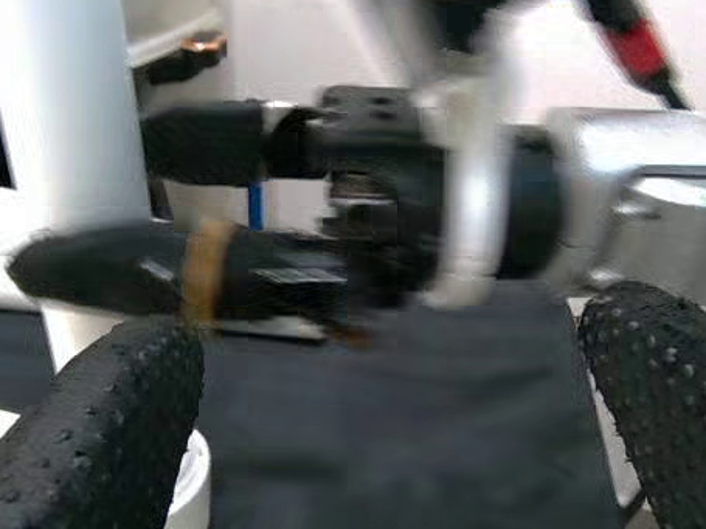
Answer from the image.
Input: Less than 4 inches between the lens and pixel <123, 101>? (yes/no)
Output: No
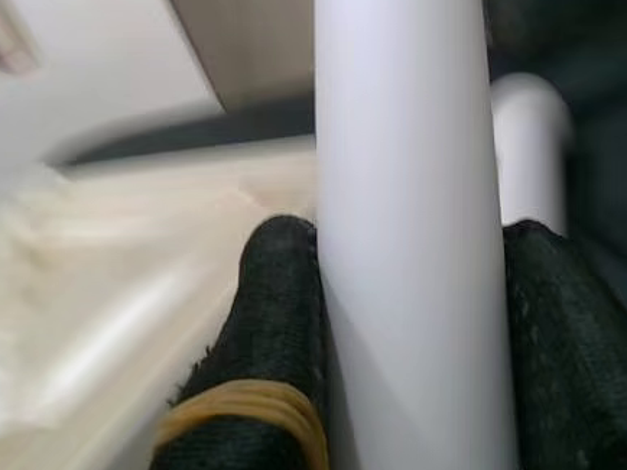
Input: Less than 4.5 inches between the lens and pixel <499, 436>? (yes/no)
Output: Yes
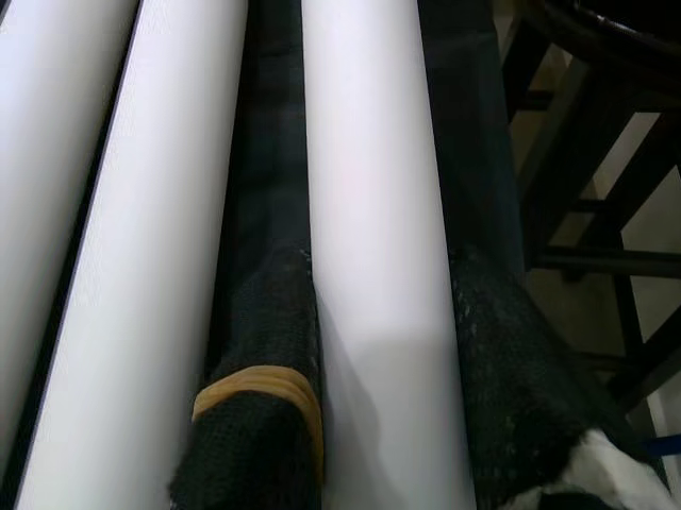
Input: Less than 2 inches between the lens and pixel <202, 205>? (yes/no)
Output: No
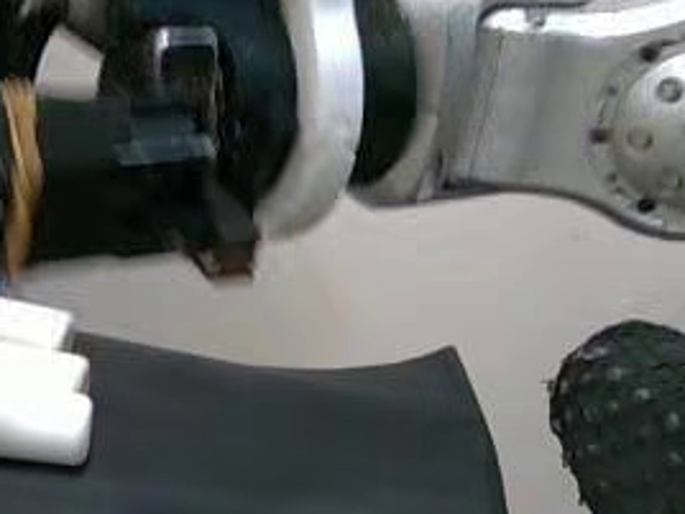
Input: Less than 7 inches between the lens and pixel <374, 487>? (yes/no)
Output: No
